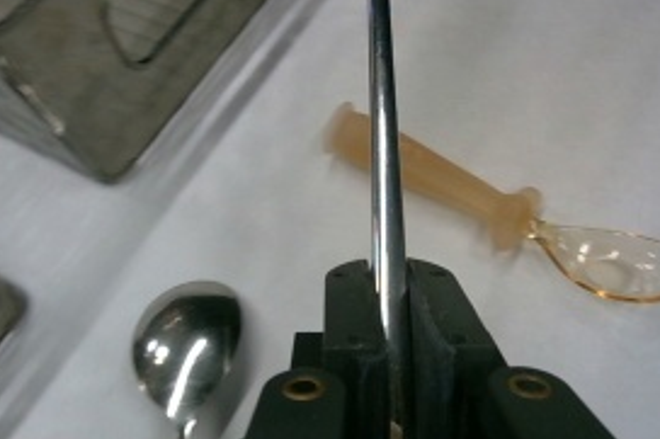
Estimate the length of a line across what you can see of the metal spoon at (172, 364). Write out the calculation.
Actual span ≈ 3.0 cm
Edge pixels: (133, 350), (219, 383)
Span in the image = √((219 - 133)² + (383 - 350)²) = 92 px
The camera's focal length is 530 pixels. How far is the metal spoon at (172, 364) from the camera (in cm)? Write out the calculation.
Distance from the camera = focal length × actual span / span in the image = 530 × 3.0 / 92 = 17.3 cm
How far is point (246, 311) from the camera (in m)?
0.18
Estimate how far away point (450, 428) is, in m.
0.07
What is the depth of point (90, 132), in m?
0.19
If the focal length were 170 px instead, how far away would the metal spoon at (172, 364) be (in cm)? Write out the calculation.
Distance from the camera = focal length × actual span / span in the image = 170 × 3.0 / 92 = 5.5 cm
